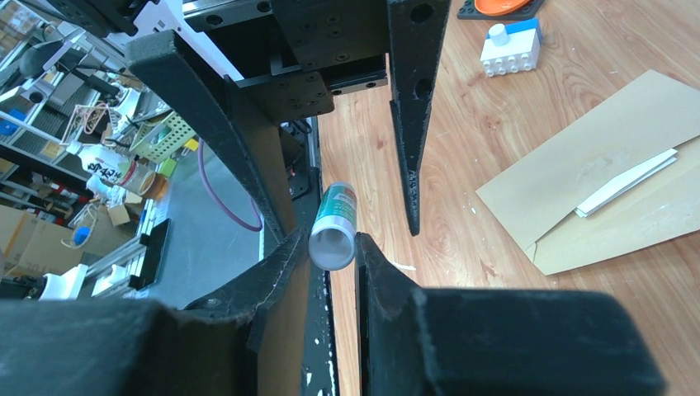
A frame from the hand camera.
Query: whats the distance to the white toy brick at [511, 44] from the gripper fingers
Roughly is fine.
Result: Roughly 44 centimetres
